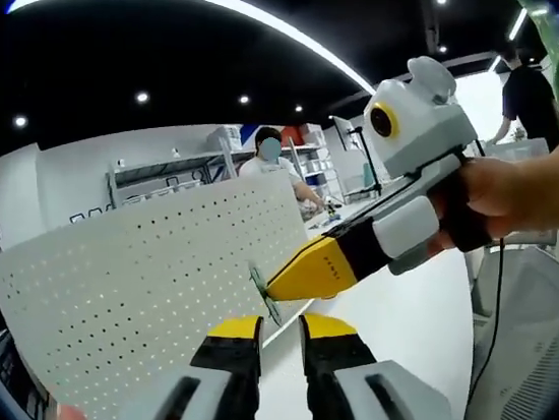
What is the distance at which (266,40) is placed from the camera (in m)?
2.161

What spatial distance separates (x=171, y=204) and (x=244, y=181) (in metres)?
0.176

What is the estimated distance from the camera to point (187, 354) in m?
0.292

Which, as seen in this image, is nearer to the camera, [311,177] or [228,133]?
[228,133]

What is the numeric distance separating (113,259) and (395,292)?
23.28 inches

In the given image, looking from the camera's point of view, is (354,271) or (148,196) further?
(148,196)

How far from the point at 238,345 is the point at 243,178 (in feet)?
1.349

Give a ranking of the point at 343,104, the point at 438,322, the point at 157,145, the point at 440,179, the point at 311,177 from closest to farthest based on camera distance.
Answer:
the point at 440,179 < the point at 438,322 < the point at 157,145 < the point at 311,177 < the point at 343,104

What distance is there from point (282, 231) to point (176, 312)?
1.008ft

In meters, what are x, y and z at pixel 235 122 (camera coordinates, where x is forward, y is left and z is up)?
(3.773, 0.831, 1.654)

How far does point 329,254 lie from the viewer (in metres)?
0.098

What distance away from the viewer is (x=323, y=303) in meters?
0.533

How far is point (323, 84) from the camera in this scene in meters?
3.833

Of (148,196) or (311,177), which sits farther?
(311,177)

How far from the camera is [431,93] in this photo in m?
0.096

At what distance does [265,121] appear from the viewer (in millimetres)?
4369

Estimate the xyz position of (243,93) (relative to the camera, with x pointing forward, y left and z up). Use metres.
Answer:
(3.280, 0.615, 2.015)

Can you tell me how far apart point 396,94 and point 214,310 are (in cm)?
40.8

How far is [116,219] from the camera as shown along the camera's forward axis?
10.25 inches

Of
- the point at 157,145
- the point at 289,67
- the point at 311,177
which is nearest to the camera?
the point at 157,145

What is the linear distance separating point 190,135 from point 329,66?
2.697m

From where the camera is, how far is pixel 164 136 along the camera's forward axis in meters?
2.719

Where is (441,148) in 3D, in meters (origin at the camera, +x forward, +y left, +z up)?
(0.096, -0.095, 0.036)
